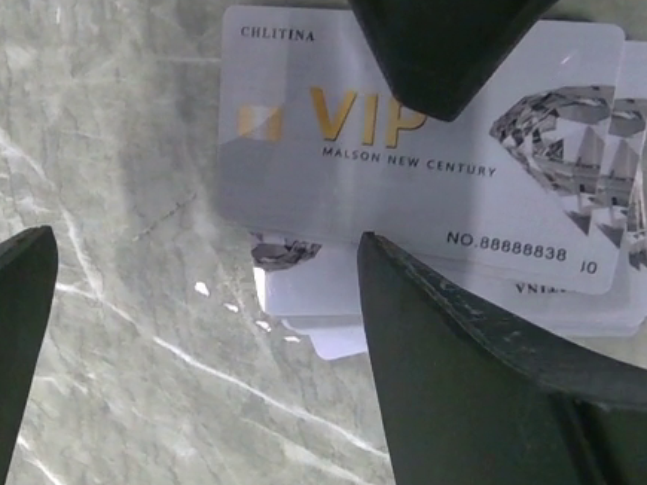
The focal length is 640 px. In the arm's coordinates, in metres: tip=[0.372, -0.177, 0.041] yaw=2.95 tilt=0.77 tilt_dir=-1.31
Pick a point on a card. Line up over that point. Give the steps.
Card: at (472, 189)
Where the gripper would land: (237, 225)
Error right in the picture ≈ 0.056 m
Error up in the picture ≈ 0.015 m
Picture right, in the arm's axes = (cos(yaw), sin(yaw)) = (cos(2.95), sin(2.95)) = (-0.982, 0.190)
Picture up, in the arm's axes = (-sin(yaw), cos(yaw)) = (-0.190, -0.982)
Move = error right × picture right + error up × picture up = 0.056 × (-0.982, 0.190) + 0.015 × (-0.190, -0.982) = (-0.058, -0.004) m
Goal = tip + move = (0.372, -0.177) + (-0.058, -0.004) = (0.314, -0.181) m
Distance to move = √((-0.058)² + (-0.004)²) = 0.058 m
Lined up before the move (within 0.02 m)? 0.058 ≥ 0.02, so no
